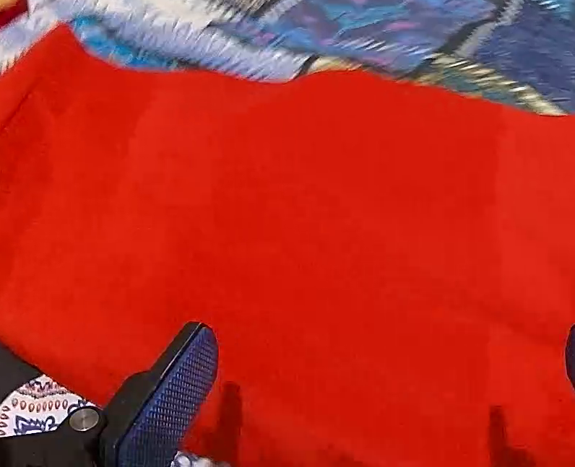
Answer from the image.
Estimate depth: the spot at pixel (252, 464). Report lengths in cm.
17.7 centimeters

please estimate depth for the spot at pixel (264, 98)
Report lengths in cm.
29.9 centimeters

I'd like the distance from the camera to the spot at pixel (389, 117). Report lengths in cm.
26.5 centimeters

I want to know how far the spot at pixel (427, 79) is from the camera. Report lengths in cm.
28.3 centimeters

